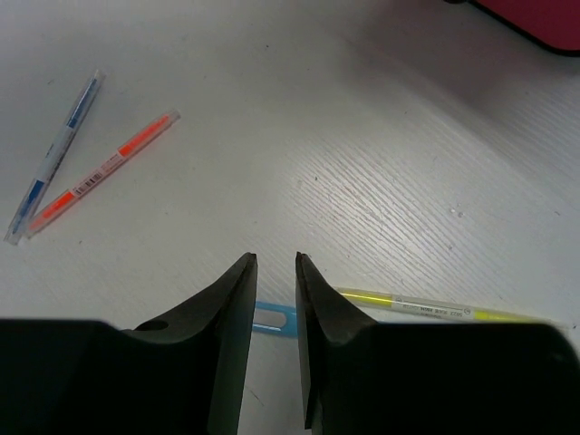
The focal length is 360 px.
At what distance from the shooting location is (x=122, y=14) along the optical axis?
30.0 centimetres

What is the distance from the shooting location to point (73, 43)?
302 mm

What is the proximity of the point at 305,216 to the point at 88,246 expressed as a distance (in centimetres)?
16.6

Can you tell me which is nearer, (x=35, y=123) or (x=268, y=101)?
(x=268, y=101)

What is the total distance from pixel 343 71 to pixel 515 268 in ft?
0.578

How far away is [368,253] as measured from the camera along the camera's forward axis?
0.764ft

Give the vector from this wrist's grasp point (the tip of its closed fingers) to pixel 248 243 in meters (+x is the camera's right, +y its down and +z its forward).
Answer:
(-0.022, -0.002, 0.097)

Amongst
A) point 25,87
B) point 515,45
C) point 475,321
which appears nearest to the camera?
point 475,321

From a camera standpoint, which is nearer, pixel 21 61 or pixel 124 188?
pixel 124 188

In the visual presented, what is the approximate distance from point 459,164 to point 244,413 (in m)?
0.215

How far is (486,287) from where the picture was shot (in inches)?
8.57

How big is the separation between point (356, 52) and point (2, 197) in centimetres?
30.3

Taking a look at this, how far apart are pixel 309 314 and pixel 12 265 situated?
0.942 feet

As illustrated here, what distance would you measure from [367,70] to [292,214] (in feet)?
0.389

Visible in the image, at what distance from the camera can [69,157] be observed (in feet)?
0.926

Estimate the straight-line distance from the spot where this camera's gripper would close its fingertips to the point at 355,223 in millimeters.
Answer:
103

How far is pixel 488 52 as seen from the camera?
0.244 meters

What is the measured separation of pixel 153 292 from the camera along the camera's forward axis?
0.251 metres

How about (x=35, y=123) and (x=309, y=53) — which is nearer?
(x=309, y=53)

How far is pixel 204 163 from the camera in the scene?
26.3 centimetres

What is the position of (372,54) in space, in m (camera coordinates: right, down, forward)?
(0.060, -0.123, 0.257)

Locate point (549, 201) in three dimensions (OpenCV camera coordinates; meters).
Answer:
(0.163, -0.013, 0.221)

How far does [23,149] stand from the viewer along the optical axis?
0.291 m

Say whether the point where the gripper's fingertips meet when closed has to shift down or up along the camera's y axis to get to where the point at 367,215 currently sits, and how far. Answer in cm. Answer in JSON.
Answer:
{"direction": "up", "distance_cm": 2.2}

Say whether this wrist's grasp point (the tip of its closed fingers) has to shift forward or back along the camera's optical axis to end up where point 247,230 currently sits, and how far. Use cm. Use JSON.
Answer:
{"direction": "forward", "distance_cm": 9.9}

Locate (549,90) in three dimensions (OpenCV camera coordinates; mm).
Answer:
(172, -88, 233)

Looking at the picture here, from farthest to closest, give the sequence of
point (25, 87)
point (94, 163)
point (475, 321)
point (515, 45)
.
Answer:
point (25, 87) > point (94, 163) > point (515, 45) > point (475, 321)
